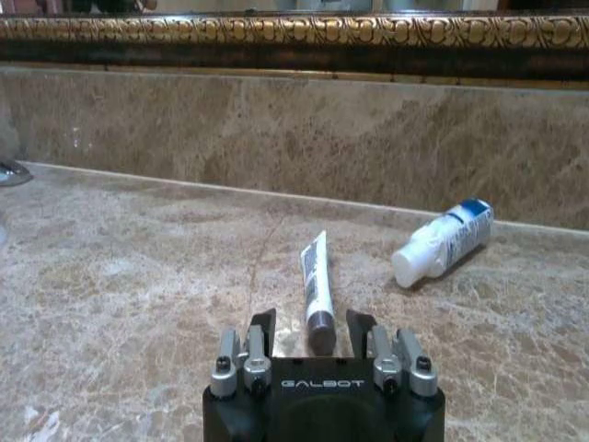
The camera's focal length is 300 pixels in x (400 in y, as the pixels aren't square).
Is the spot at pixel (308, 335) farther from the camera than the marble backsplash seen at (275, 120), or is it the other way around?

The marble backsplash seen at (275, 120), by depth.

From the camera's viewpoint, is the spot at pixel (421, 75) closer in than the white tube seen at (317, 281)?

nope

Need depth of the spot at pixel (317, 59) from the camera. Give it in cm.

That's 37.3 cm.

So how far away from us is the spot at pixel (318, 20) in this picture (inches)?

The camera is 14.1 in from the spot at pixel (318, 20).

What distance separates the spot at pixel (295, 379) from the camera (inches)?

5.0 in from the camera.

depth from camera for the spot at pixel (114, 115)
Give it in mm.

466 mm.

